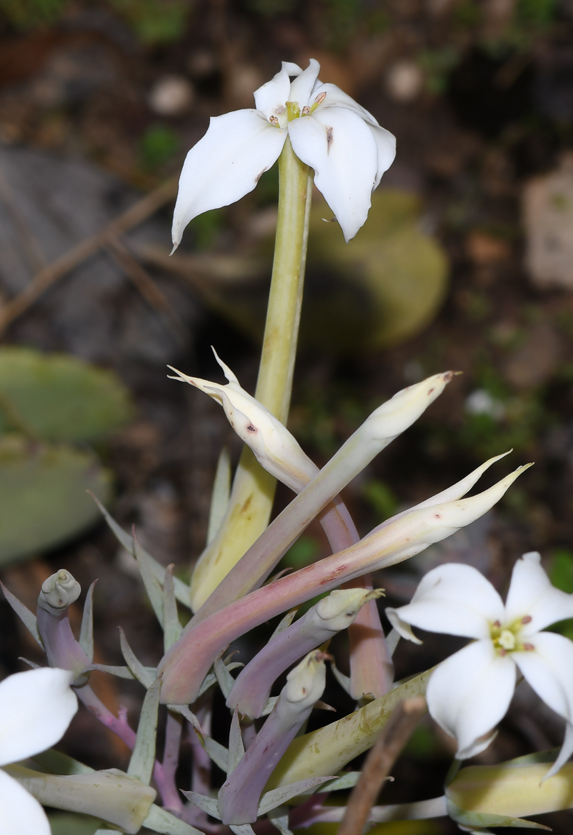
depth reading for the white petal near column 225, row 163 (inches): 7.6
the flower bud near column 272, row 740 distance from the long pale green flower tube near column 270, row 379 (inches): 2.5
the pointed white bud tip near column 259, row 428 → the white petal near column 225, row 163 length (inches): 1.7
